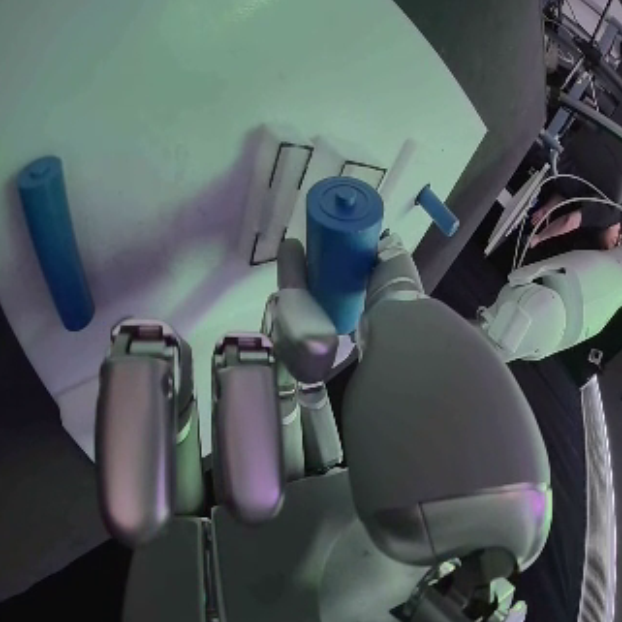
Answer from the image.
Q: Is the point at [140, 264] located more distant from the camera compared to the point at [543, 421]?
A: no
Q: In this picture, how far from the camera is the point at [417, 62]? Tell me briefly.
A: Roughly 11.6 cm.
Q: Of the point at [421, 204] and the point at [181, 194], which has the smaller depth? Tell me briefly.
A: That's the point at [181, 194].
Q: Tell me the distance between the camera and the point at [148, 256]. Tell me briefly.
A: I'd estimate 9.9 cm.
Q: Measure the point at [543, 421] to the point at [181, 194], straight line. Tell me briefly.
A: The distance is about 216.4 cm.
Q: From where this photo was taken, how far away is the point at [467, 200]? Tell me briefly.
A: 35.4 cm.
